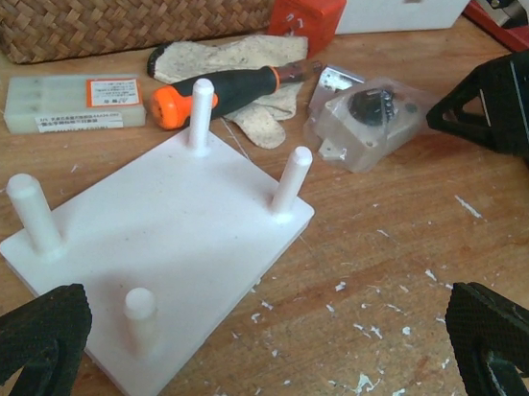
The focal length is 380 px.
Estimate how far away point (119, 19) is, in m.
0.330
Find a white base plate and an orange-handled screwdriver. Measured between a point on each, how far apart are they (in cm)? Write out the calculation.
White base plate: pixel (180, 225), depth ≈ 23.9 cm
Orange-handled screwdriver: pixel (237, 88), depth ≈ 31.1 cm
Gap in the image plane ≈ 10.8 cm
Depth gap = 31.1 − 23.9 = 7.2 cm
Distance = √(gap in the image plane² + depth gap²) = √(10.8² + 7.2²) = 13.0 cm
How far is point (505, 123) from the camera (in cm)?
24.2
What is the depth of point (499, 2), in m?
0.246
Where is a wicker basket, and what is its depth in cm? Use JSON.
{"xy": [57, 10], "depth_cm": 29.8}
